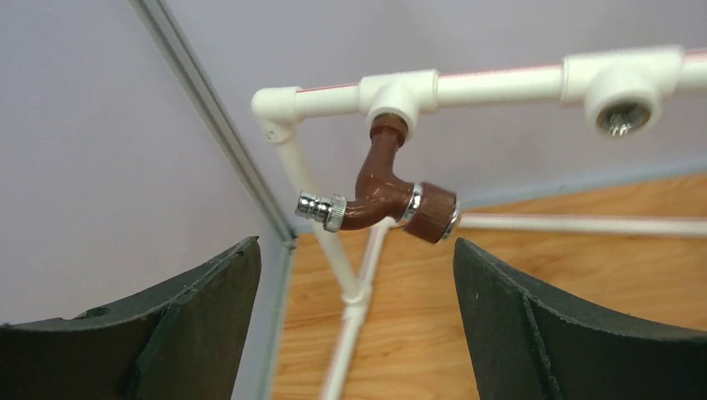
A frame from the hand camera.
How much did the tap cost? I can't tell the tap's price from the photo.
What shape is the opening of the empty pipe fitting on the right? Round
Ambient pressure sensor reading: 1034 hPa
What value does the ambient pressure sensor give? 1034 hPa
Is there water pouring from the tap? No, no water is visible.
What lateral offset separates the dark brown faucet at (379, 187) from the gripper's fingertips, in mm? right: 14 mm
